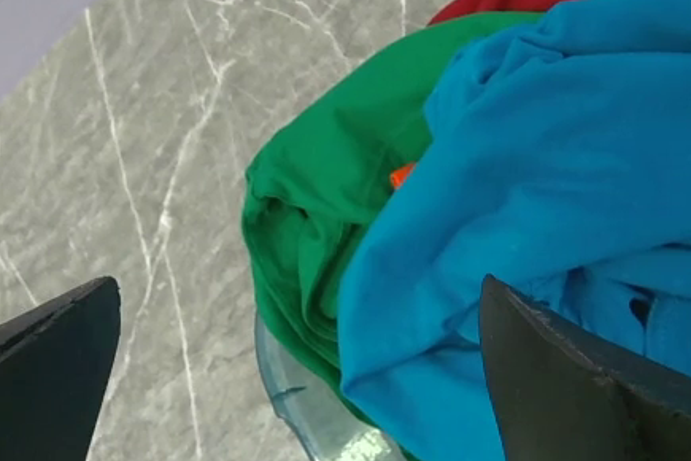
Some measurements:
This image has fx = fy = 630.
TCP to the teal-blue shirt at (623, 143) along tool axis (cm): 8.6
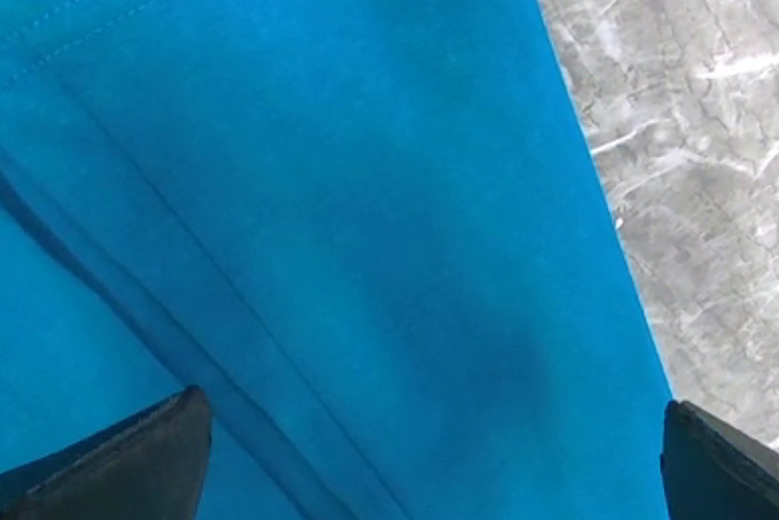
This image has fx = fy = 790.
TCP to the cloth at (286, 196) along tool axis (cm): 5.7
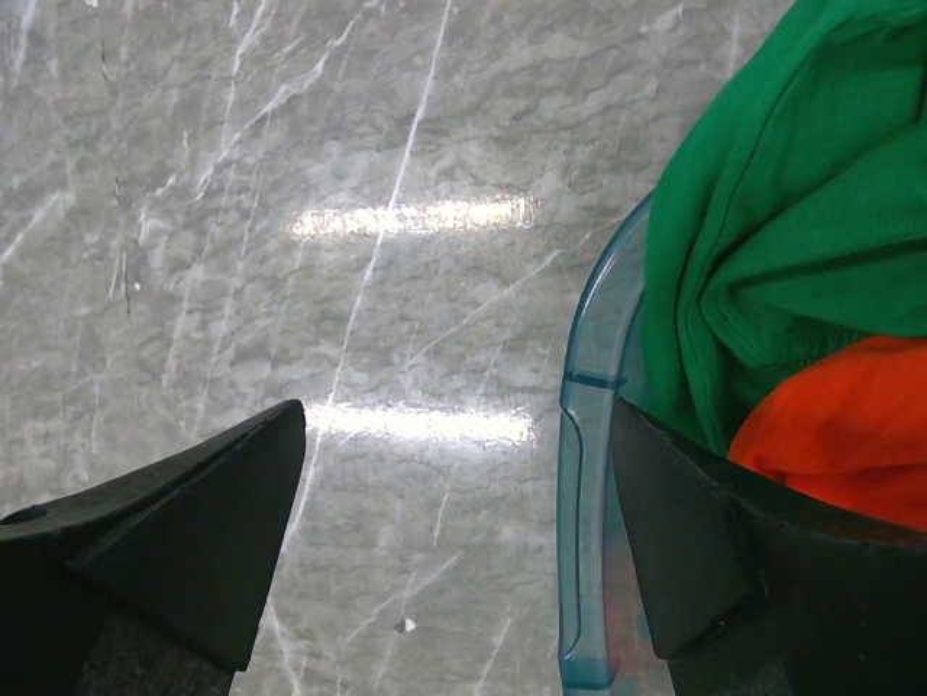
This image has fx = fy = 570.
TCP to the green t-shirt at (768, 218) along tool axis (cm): 3.7
